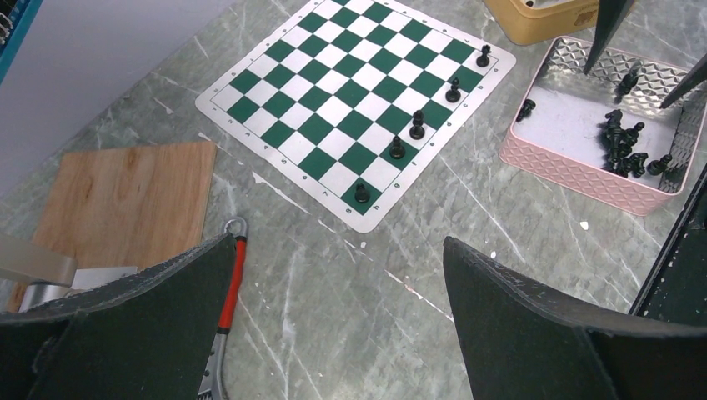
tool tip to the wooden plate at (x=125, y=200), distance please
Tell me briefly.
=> The gap is 42.4 cm.
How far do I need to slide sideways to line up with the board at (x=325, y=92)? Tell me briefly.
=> 3.6 cm to the left, approximately.
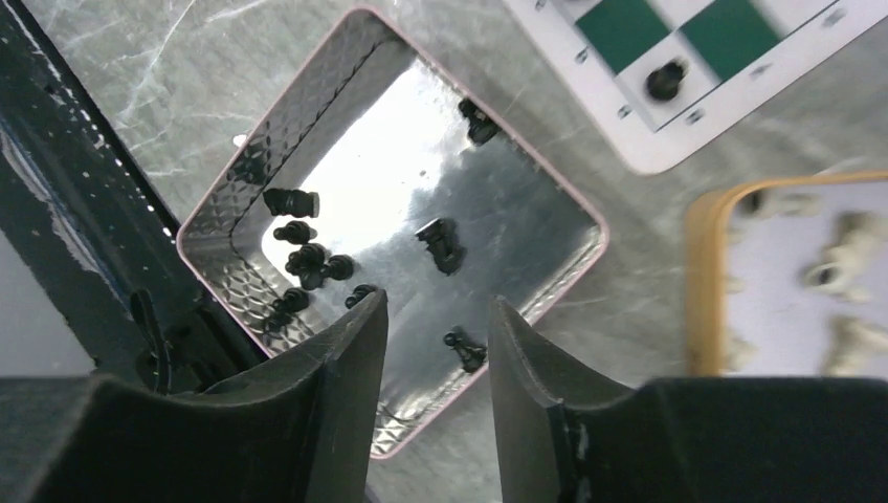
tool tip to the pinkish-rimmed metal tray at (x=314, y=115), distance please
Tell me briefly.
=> The gap is 17.5 cm.
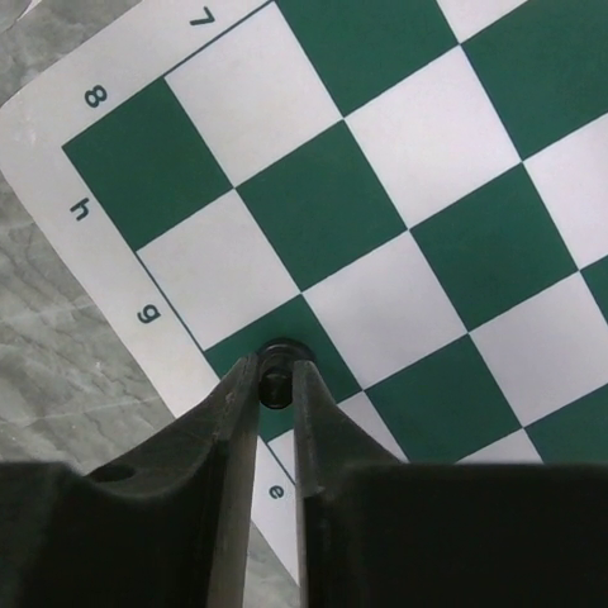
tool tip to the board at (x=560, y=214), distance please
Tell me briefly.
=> The gap is 9.4 cm.
